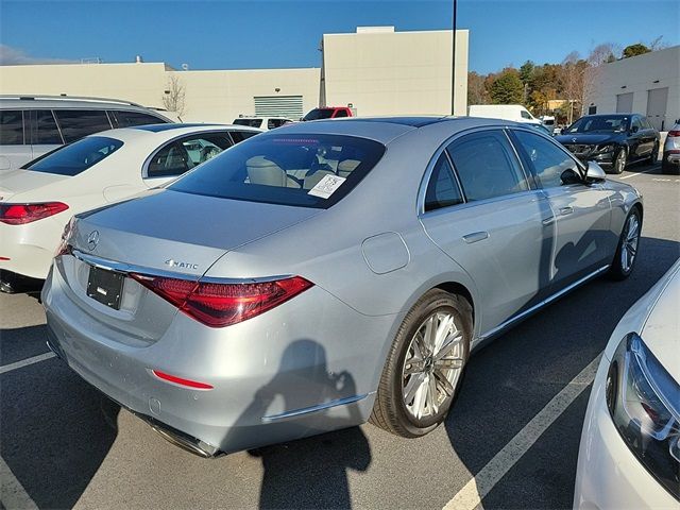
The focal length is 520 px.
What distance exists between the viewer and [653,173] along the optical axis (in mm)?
14281

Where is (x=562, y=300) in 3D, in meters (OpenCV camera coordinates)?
(1.99, 0.40, 4.65)

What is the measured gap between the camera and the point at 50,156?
5078mm

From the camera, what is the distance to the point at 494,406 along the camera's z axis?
3.02 m

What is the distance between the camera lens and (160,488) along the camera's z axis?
2.37 m

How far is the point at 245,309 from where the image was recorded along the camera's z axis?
6.26 feet

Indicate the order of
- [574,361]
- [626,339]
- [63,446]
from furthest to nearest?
1. [574,361]
2. [63,446]
3. [626,339]

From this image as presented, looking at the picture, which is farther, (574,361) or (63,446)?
(574,361)

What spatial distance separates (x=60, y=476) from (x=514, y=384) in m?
2.57

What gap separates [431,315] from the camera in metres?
2.62

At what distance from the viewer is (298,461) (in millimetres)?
2547

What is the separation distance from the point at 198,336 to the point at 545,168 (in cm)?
302

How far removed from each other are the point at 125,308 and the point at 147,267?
0.24 metres

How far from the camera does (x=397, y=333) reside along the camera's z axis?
7.88ft

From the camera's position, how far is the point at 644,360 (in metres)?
1.58

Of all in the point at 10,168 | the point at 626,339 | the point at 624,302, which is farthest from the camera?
the point at 10,168

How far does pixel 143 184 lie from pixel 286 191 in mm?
2594

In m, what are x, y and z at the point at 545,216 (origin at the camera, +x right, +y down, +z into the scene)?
(1.41, -0.27, 3.55)

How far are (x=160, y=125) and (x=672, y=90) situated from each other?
46.1 metres

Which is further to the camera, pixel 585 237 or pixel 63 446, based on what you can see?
pixel 585 237

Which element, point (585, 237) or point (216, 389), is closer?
point (216, 389)

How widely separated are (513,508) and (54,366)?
2995 mm

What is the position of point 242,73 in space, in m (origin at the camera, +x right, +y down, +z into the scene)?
(-7.30, -13.60, 38.97)
